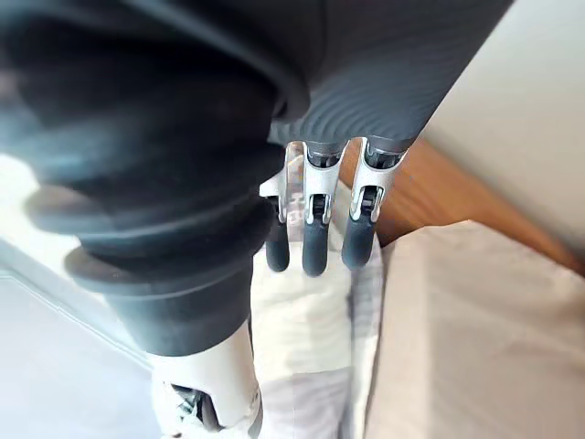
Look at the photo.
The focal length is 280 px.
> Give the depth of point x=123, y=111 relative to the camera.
1.6 inches
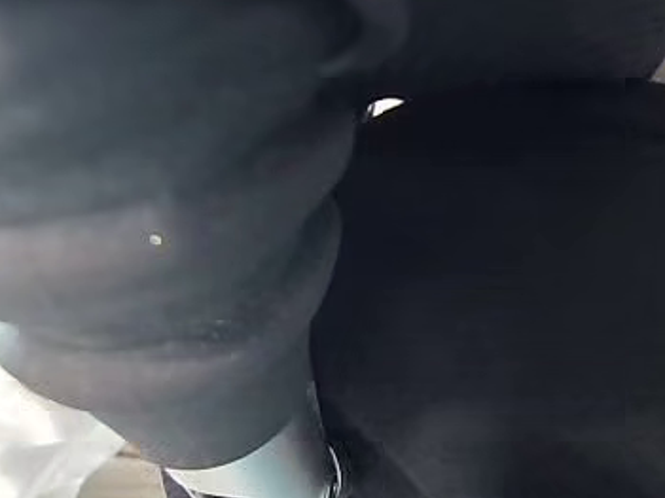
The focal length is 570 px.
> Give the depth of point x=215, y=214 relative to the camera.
2.2 inches
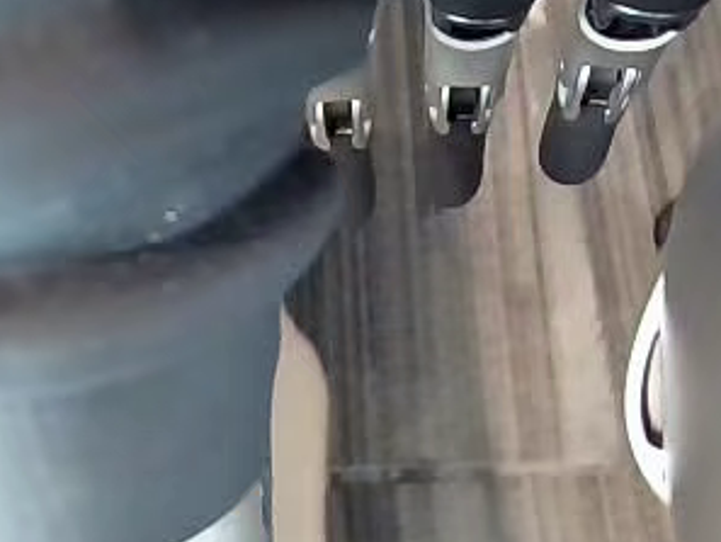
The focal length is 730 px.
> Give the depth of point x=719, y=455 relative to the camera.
3.7 inches
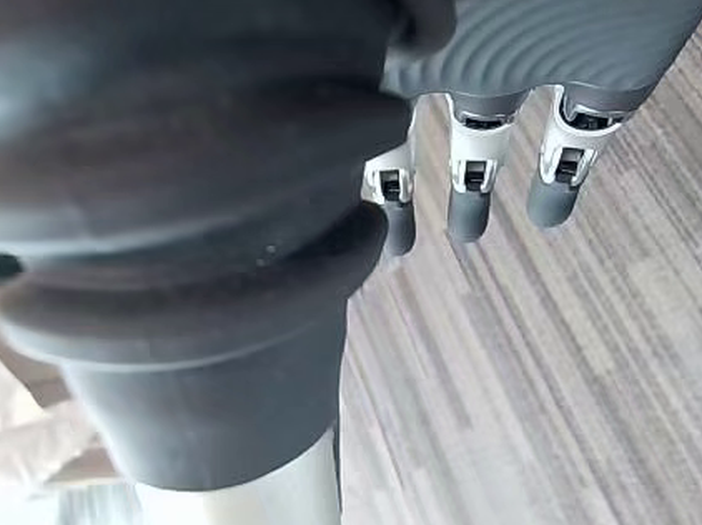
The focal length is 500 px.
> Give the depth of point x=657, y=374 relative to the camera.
20.8 inches
